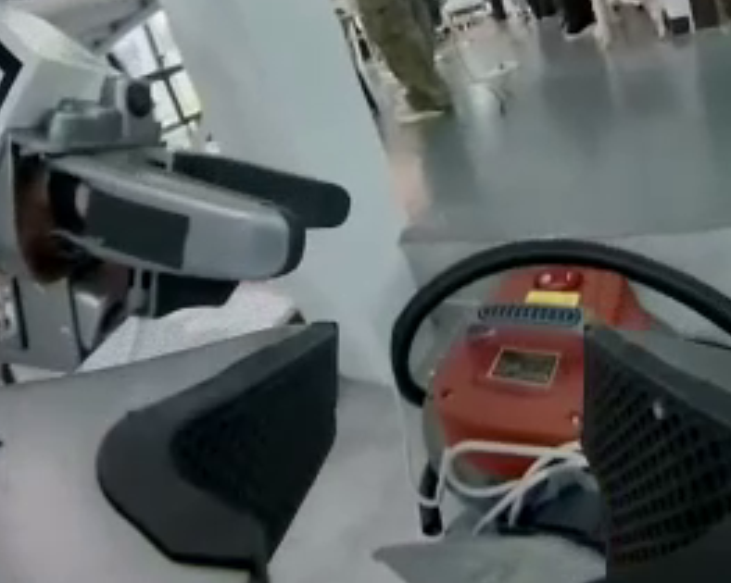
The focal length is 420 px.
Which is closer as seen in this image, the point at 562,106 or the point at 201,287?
the point at 201,287

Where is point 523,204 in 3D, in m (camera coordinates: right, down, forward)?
(0.360, -0.186, 0.905)

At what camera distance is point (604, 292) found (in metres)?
0.438

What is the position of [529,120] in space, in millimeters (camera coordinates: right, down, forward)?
(576, -578, 1312)

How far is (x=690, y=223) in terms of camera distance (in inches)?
23.93

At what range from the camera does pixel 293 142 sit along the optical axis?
74.8 centimetres

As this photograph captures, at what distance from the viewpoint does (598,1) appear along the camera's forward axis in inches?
68.41

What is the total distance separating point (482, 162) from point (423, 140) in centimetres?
43.0

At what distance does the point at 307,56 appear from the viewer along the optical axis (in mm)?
709

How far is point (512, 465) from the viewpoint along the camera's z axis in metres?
0.352

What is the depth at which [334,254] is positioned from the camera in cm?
90.2

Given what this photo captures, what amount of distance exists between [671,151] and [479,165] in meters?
0.547

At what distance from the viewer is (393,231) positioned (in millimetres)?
968

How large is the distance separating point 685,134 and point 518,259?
735 millimetres

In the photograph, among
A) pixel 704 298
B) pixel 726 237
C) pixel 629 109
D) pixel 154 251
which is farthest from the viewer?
pixel 629 109

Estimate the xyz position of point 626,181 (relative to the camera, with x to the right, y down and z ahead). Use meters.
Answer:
(0.569, -0.208, 0.789)

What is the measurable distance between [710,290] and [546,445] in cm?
29.1

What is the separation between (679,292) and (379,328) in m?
0.672

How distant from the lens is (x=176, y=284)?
22.1 centimetres

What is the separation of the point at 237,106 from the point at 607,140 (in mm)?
949

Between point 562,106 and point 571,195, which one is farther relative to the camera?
point 562,106

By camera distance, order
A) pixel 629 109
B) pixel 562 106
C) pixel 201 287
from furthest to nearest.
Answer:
pixel 562 106
pixel 629 109
pixel 201 287

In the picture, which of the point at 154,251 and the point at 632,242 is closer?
the point at 154,251
